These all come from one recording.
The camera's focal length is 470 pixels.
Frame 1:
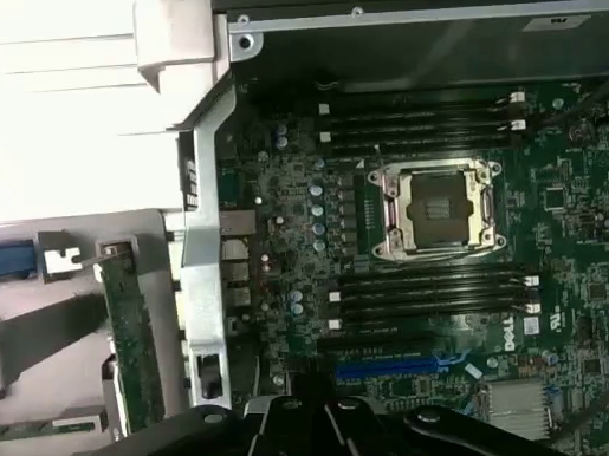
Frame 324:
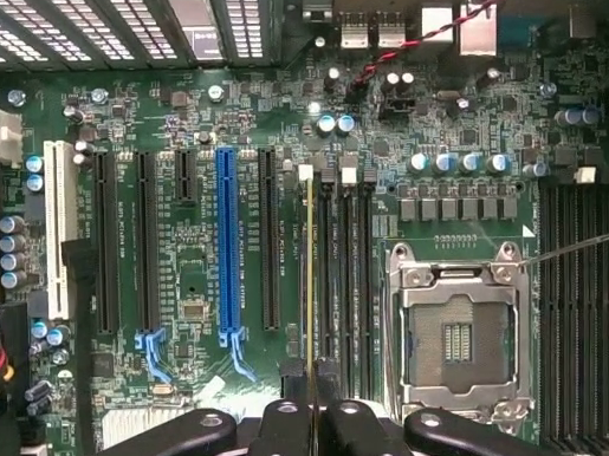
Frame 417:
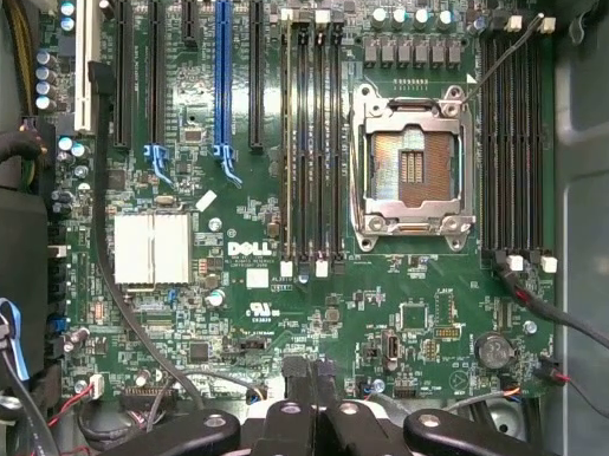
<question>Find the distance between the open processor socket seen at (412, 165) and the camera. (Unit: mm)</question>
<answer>292 mm</answer>
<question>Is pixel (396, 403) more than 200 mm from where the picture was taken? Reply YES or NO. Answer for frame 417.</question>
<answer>YES</answer>
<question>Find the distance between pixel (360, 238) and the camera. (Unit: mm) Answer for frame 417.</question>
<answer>289 mm</answer>
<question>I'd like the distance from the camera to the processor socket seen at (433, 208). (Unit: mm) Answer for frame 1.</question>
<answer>358 mm</answer>
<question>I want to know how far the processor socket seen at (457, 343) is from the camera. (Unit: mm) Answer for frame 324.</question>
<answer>243 mm</answer>
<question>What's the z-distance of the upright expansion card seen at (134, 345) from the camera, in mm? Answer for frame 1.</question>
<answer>309 mm</answer>
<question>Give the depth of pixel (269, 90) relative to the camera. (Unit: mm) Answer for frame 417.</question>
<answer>289 mm</answer>
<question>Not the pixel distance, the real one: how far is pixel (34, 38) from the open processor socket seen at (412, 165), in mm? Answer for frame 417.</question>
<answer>244 mm</answer>
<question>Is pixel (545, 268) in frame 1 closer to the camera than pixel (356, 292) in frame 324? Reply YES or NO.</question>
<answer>NO</answer>
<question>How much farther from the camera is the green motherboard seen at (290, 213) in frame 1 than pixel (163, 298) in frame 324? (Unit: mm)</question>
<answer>120 mm</answer>
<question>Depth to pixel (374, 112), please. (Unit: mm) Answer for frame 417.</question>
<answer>288 mm</answer>
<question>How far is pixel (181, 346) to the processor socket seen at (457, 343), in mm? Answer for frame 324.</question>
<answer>142 mm</answer>
